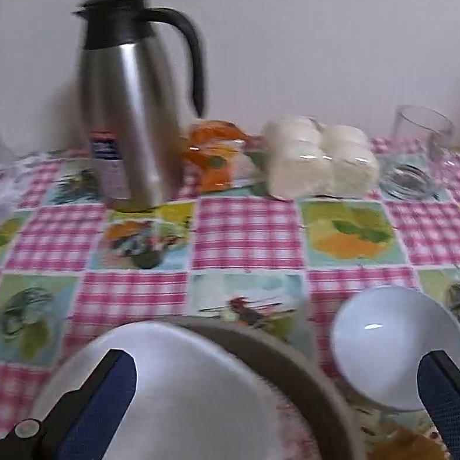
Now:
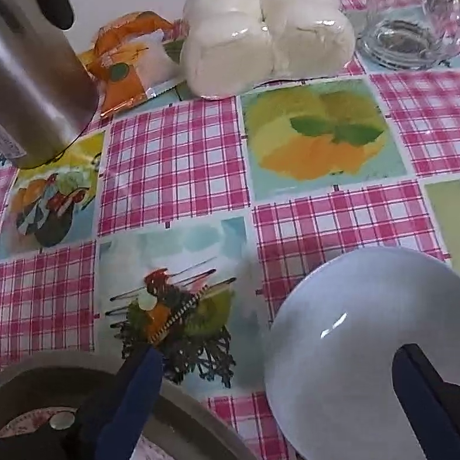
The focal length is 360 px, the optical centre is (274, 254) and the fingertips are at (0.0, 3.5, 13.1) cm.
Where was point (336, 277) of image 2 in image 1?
[369, 306]
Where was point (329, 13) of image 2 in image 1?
[365, 153]
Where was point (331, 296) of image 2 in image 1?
[364, 317]
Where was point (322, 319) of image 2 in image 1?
[356, 332]
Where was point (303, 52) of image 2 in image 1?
[345, 178]
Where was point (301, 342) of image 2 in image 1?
[341, 346]
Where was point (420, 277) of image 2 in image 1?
[426, 313]
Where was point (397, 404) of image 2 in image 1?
[417, 397]
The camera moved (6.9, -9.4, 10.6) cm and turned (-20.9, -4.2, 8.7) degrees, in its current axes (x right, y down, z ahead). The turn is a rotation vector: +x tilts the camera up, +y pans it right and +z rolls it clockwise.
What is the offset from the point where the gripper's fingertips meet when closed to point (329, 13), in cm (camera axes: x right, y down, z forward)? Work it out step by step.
In image 1: (365, 153)
Lens distortion: large, but it has little effect on this depth
Corrected for the turn = (365, 153) rotated by (20.9, 4.2, -8.7) degrees = (384, -37)
Shift in x = 384 - 329 = 55 px
Pixels from centre = 384 - 274 = 110 px
Depth = (focal length × move right - pixels from centre × move ahead) / shift = (360 × 6.9 - 110 × 10.6) / 55 = (2484 - 1166) / 55 = 1318 / 55 = 24.0 cm
Right of the camera ≈ 4.4 cm
Down from the camera ≈ -19.5 cm
From the fingertips = (right, down, depth) - fingertips = (4.4, -19.5, 24.0) - (0.0, 3.5, 13.1) = (4.4, -23.0, 10.9) cm
Would closing now pinch that exact spot? no
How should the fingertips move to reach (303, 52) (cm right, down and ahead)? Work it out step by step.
In image 1: (345, 178)
Lens distortion: large, but it has little effect on this depth
Corrected for the turn = (345, 178) rotated by (20.9, 4.2, -8.7) degrees = (362, 4)
Shift in x = 362 - 303 = 59 px
Pixels from centre = 362 - 274 = 88 px
Depth = (focal length × move right - pixels from centre × move ahead) / shift = (360 × 6.9 - 88 × 10.6) / 59 = (2484 - 932.8) / 59 = 1551.2 / 59 = 26.3 cm
Right of the camera ≈ 2.4 cm
Down from the camera ≈ -16.6 cm
From the fingertips = (right, down, depth) - fingertips = (2.4, -16.6, 26.3) - (0.0, 3.5, 13.1) = (2.4, -20.1, 13.2) cm
Would closing now pinch that exact spot? no
